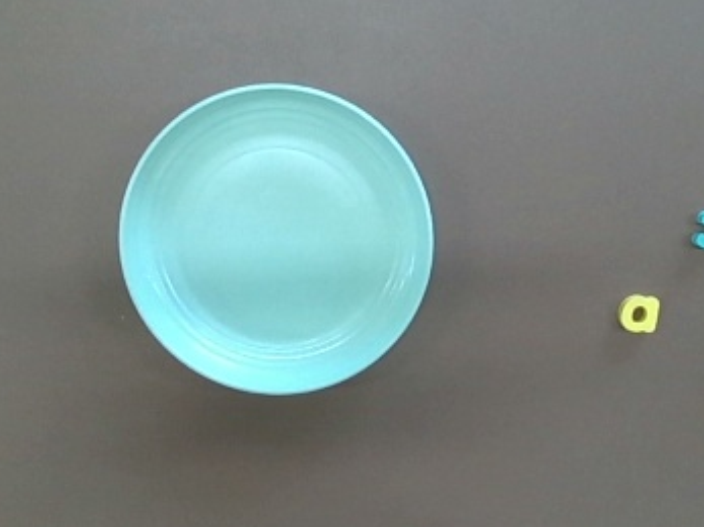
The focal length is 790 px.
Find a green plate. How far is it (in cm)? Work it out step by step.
Position in the image: (276, 217)
Opposite edges: (167, 129), (386, 348)
Span in the image = sqrt((386 - 167)^2 + (348 - 129)^2) = 310 px
Real span ≈ 19.5 cm
Distance from the camera = focal length * real span / span in the image = 790 * 19.5 / 310 = 49.7 cm
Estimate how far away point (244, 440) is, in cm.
55.0
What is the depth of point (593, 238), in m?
0.52
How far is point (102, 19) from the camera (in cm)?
48.7
